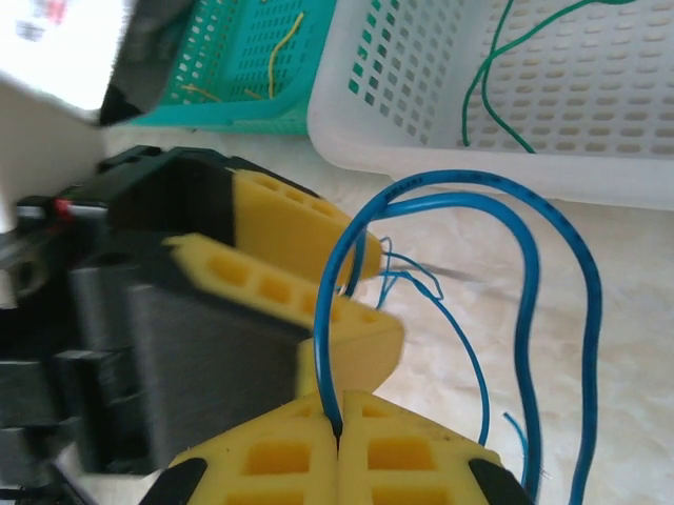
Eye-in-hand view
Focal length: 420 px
Question: Give the 3D distance separating the spot at (x=43, y=244) and the spot at (x=643, y=65). In mm, please.
Answer: around 298 mm

Question: Give the 3D distance separating the spot at (x=521, y=112) and the spot at (x=302, y=209). In mm, please.
Answer: around 191 mm

Question: Give the 3D distance separating the spot at (x=27, y=364) and the spot at (x=273, y=444). In mm, please.
Answer: around 56 mm

Question: What's the z-distance of the spot at (x=302, y=209) from the camera? In mm, please.
Answer: around 149 mm

